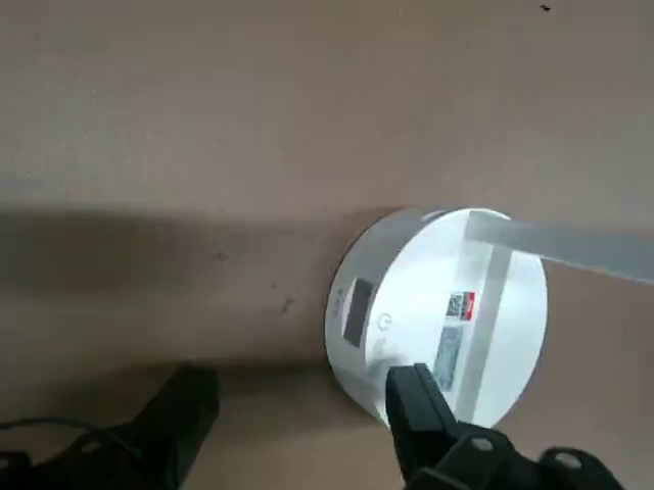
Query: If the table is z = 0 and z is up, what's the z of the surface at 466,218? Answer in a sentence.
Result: Its height is 3.6cm.
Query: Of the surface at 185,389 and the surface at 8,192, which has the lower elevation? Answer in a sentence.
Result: The surface at 8,192 is lower.
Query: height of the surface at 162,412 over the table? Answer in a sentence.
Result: Its height is 5.3cm.
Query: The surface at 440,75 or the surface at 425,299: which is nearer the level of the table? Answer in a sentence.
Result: The surface at 440,75 is lower.
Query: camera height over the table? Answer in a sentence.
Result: It's 16.6cm up.
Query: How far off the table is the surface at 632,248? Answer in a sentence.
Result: Its height is 10.3cm.
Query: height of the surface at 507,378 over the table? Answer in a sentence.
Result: Its height is 3.6cm.
